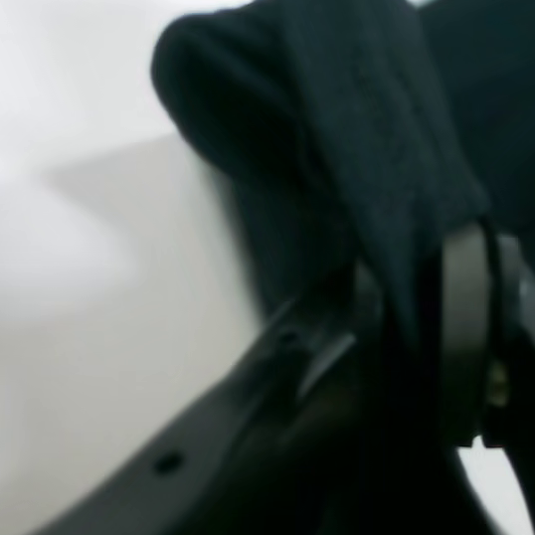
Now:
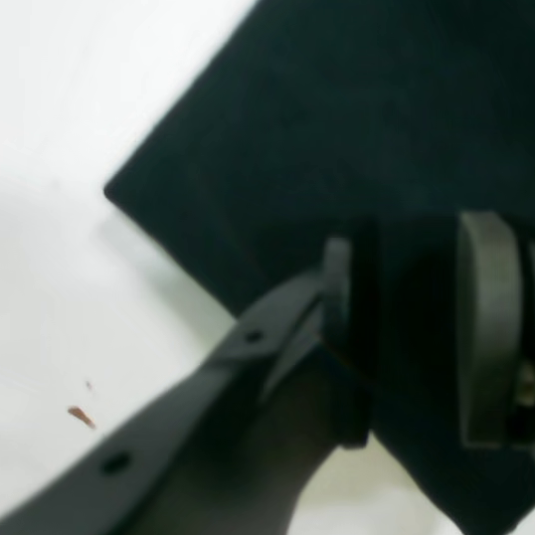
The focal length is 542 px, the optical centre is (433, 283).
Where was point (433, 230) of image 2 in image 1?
out of view
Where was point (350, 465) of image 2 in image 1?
hidden
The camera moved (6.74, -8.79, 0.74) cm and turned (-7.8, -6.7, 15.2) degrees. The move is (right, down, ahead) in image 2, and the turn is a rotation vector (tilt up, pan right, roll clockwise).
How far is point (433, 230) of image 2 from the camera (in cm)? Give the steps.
In image 1: out of view, so can't triangulate
Estimated depth ≈ 14.8 cm
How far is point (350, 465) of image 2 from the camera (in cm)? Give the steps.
In image 1: hidden, so can't triangulate
Estimated depth ≈ 17.9 cm
